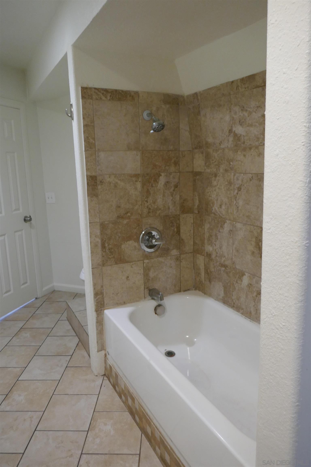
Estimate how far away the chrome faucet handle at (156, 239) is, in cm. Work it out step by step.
Edges: (147, 241), (164, 241)
True size ≈ 11.7 cm
Size in the image = 164 − 147 = 17 px
Focal length ≈ 320 px
Distance from the camera = focal length × true size ÷ size in the image = 320 × 11.7 ÷ 17 = 220.2 cm
